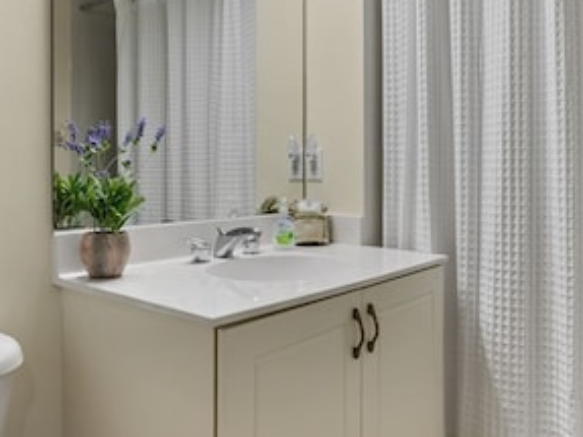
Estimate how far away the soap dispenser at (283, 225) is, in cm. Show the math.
Endpoints: (283, 197), (283, 247)
Physical size ~ 17.3 cm
Size in pixels = 247 - 197 = 50 px
Focal length ~ 550 px
Depth = focal length * physical size / size in pixels = 550 * 17.3 / 50 = 190.3 cm
